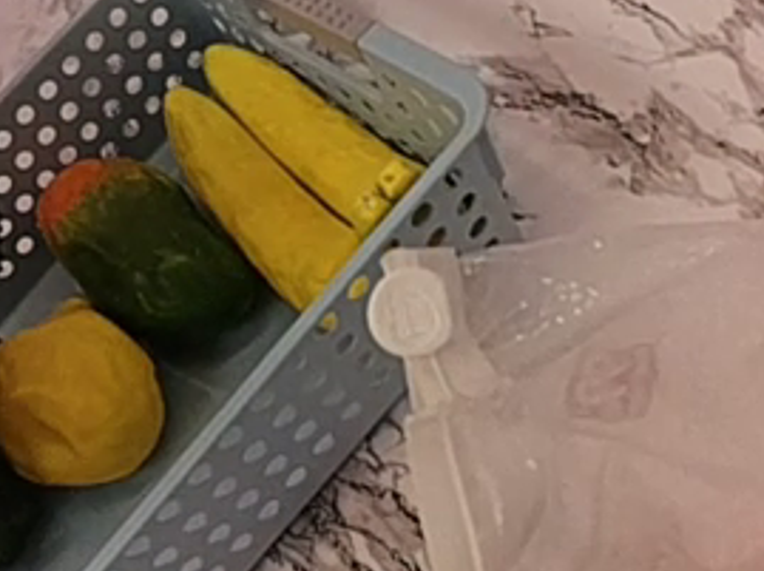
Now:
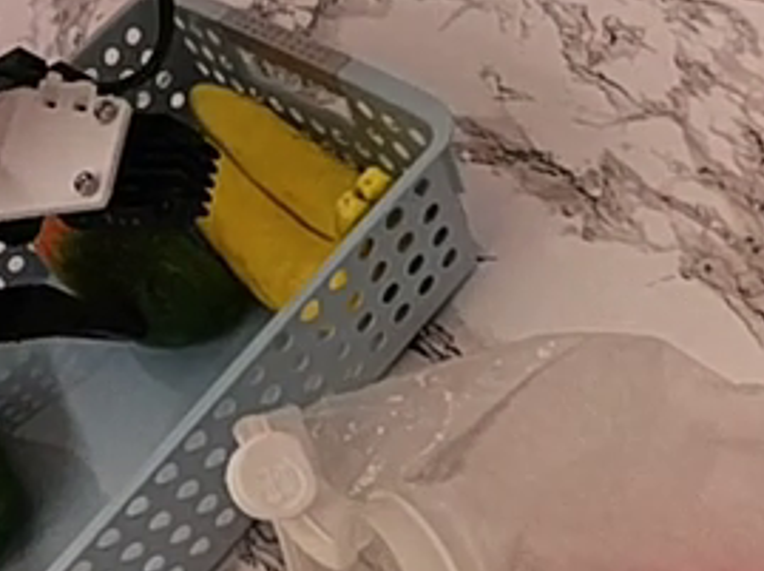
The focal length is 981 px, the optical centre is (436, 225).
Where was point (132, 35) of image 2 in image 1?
out of view
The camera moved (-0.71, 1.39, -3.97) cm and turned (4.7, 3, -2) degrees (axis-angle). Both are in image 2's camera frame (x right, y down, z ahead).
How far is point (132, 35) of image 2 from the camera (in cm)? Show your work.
In image 1: out of view, so can't triangulate
Estimated depth ≈ 45.4 cm
